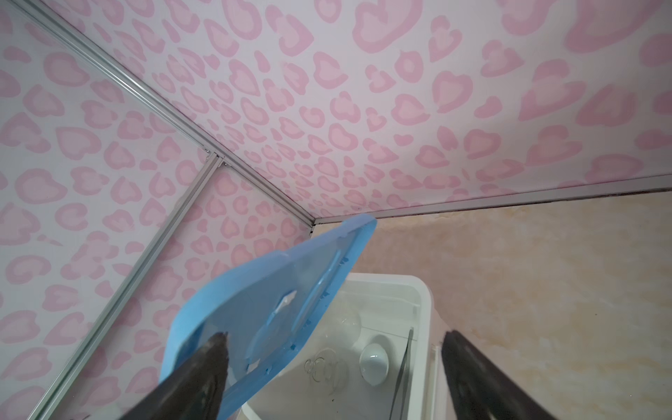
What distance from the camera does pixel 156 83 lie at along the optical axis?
60.4 centimetres

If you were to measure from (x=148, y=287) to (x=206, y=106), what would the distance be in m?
0.46

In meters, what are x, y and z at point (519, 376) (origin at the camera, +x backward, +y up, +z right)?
(-0.314, -0.208, 0.248)

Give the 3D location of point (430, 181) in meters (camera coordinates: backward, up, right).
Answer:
(-0.525, 0.062, 0.215)

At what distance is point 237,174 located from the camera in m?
0.79

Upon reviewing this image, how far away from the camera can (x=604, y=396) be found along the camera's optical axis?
26.1 cm

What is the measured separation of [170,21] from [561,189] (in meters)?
0.76

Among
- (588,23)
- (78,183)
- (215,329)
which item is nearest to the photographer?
(215,329)

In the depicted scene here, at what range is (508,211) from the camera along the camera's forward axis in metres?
0.44

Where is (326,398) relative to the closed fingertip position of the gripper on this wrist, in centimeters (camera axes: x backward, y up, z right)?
(-38.4, -30.8, -1.5)

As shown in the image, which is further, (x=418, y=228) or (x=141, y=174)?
(x=141, y=174)

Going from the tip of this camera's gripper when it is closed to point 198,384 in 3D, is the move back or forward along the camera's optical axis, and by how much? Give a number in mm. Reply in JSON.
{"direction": "back", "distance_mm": 20}

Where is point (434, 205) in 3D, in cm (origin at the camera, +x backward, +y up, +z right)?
(-57.0, 1.2, 24.3)

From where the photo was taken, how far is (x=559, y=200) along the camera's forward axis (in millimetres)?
398

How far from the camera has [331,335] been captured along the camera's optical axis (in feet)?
1.79

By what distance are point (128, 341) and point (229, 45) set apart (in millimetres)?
682

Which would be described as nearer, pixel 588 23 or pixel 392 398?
pixel 588 23

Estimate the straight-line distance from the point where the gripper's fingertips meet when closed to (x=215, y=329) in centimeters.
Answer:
8.5

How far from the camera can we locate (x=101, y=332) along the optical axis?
0.52 m

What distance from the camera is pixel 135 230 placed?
1.984ft

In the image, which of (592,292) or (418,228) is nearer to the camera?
(592,292)

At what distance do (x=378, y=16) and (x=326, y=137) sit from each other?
0.829 ft

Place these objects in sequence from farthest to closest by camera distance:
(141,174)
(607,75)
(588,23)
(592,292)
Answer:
(141,174) > (592,292) > (607,75) > (588,23)

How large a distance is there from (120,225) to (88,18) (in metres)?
0.43

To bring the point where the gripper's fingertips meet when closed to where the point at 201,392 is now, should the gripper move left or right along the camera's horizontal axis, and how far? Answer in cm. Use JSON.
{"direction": "left", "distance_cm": 4.2}

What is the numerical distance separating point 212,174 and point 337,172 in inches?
15.89

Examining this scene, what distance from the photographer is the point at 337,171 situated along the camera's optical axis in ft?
2.06
